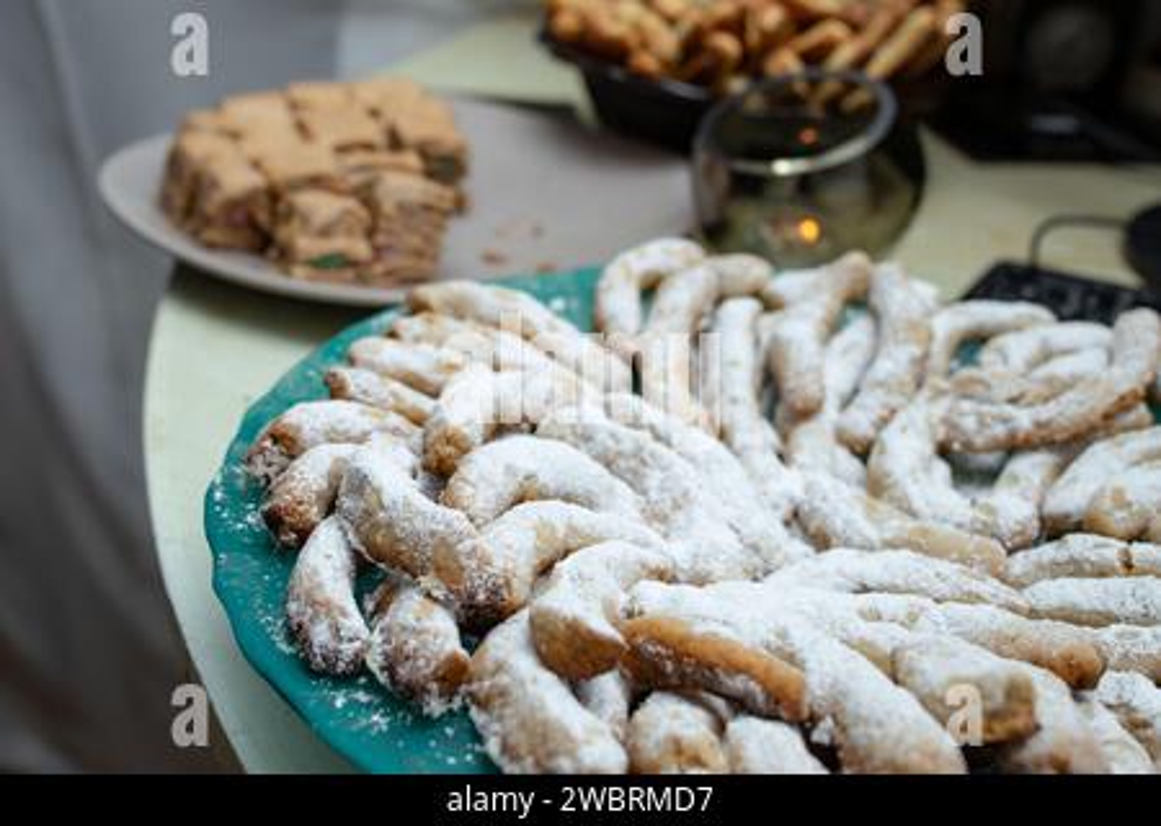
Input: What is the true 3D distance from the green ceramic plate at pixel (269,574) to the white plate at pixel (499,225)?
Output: Around 309 millimetres
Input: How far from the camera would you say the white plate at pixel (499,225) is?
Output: Around 879 millimetres
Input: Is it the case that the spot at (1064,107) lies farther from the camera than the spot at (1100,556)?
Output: Yep
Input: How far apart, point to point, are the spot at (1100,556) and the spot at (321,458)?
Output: Around 229 millimetres
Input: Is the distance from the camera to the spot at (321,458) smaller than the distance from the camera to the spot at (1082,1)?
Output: Yep
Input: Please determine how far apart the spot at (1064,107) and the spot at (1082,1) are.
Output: Around 57 millimetres
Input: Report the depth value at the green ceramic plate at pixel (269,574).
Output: Around 602 millimetres
